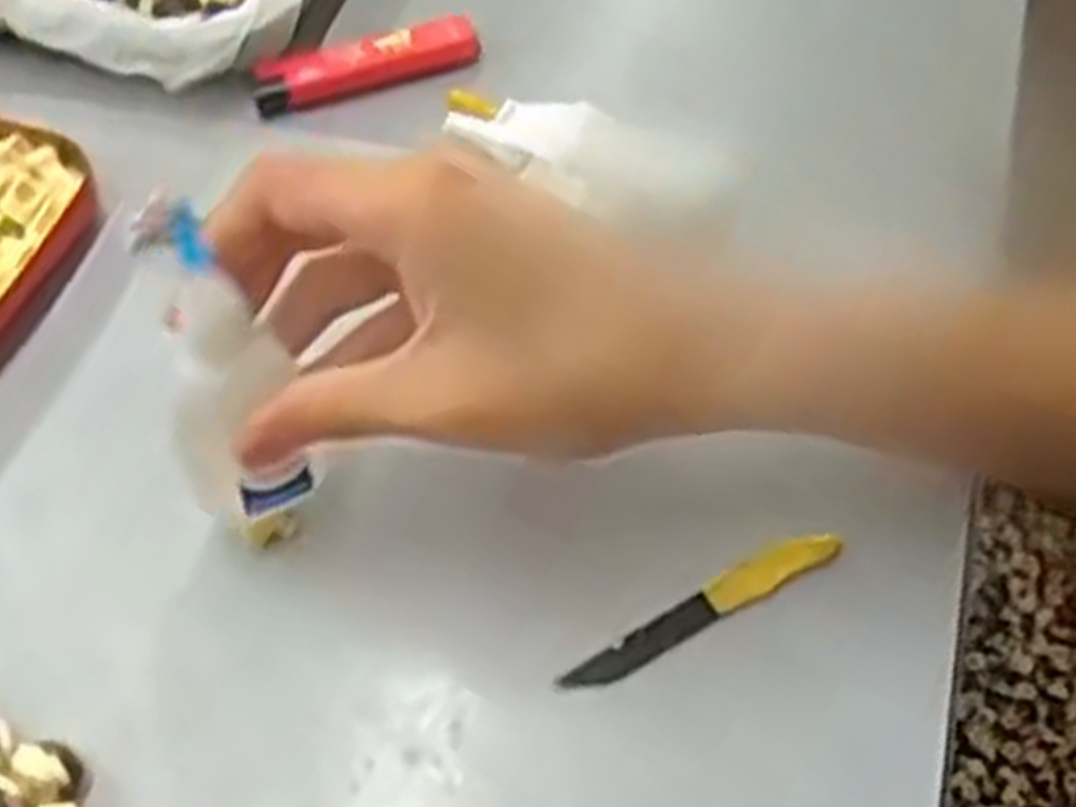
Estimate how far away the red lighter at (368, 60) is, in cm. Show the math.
Opposite edges: (254, 94), (480, 38)
Physical span parallel to the image plane ≈ 7.9 cm
Apparent span = √((480 - 254)² + (94 - 38)²) = 233 px
Focal length ≈ 1480 px
Depth = focal length × physical span / apparent span = 1480 × 7.9 / 233 = 50.2 cm
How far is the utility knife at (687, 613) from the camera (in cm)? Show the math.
Opposite edges: (561, 688), (834, 536)
Physical span parallel to the image plane ≈ 7.9 cm
Apparent span = √((834 - 561)² + (688 - 536)²) = 312 px
Depth = focal length × physical span / apparent span = 1480 × 7.9 / 312 = 37.5 cm
